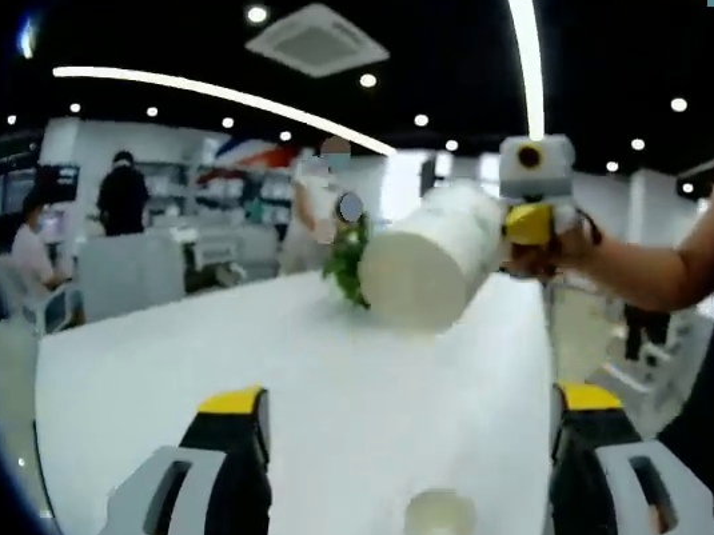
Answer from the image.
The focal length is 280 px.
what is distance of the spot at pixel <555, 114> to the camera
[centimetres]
Approximately 290.1 centimetres.

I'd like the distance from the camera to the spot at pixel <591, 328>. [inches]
Approximately 97.1 inches.

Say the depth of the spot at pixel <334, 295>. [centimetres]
Approximately 117.4 centimetres.

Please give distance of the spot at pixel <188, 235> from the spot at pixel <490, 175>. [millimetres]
Approximately 5319 millimetres.

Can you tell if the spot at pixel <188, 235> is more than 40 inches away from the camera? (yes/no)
Yes.

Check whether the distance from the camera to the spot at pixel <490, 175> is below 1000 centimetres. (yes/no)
Yes.

